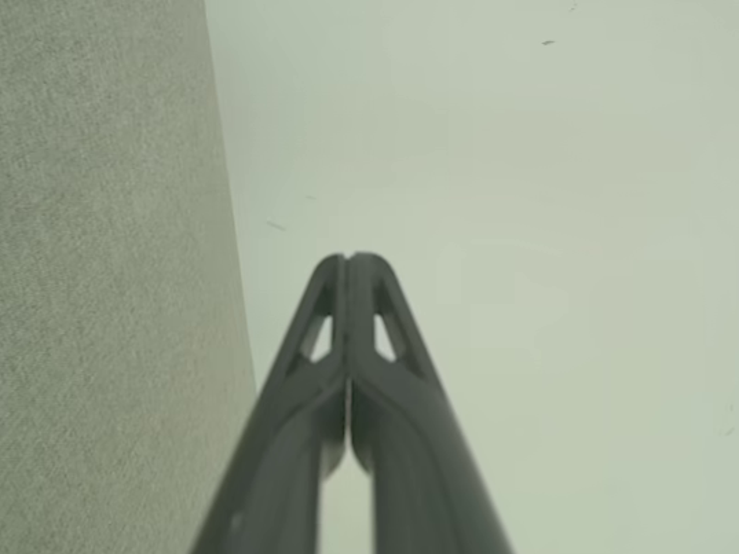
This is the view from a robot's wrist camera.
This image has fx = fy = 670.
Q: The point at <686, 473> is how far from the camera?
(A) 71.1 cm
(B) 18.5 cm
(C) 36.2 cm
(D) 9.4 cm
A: (A) 71.1 cm
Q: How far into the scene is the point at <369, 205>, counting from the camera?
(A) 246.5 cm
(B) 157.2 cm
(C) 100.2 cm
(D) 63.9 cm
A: (D) 63.9 cm
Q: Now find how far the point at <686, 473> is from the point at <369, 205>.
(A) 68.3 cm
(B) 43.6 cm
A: (B) 43.6 cm
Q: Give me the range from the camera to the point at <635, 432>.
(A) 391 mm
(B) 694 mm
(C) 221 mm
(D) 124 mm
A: (B) 694 mm
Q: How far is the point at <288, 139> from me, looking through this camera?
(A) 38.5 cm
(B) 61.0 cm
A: (B) 61.0 cm
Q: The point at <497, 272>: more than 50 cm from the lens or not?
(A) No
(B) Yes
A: (B) Yes
